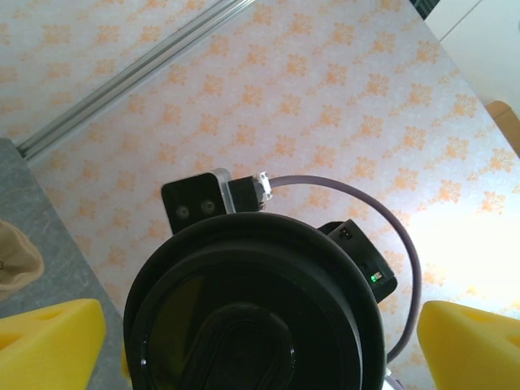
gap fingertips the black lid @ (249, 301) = 0.9 centimetres
